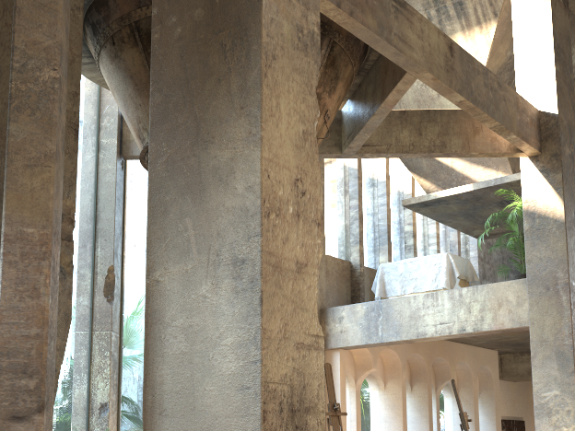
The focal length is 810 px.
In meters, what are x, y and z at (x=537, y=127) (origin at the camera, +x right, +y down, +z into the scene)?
(3.53, -1.24, 11.47)

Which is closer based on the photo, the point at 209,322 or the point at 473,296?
the point at 209,322

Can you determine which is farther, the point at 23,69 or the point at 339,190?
the point at 339,190

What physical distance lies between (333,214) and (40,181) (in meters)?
28.6

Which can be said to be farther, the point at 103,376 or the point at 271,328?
the point at 103,376

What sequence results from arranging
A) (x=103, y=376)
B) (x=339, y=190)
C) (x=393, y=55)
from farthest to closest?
(x=339, y=190), (x=103, y=376), (x=393, y=55)

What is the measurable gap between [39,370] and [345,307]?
8.65 m

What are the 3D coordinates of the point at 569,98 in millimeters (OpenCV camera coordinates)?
(4104, -1706, 11867)

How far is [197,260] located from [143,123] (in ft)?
13.1

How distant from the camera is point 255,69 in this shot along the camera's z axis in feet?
17.8

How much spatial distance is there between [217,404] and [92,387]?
6.04 meters

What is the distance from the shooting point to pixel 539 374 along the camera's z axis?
10.7 m

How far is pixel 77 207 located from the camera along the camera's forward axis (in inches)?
1777

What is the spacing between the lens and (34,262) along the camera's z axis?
5.53 m

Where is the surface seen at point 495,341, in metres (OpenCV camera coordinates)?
(4.37, 2.63, 16.64)

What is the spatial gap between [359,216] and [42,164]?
993cm

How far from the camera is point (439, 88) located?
374 inches

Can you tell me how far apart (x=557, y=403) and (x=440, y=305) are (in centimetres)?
257

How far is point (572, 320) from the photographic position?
34.7 ft

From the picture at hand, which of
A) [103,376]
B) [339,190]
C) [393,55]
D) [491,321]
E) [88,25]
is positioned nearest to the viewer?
[393,55]

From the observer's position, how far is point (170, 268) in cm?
557

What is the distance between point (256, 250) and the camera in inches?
200

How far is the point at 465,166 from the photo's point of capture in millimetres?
14938
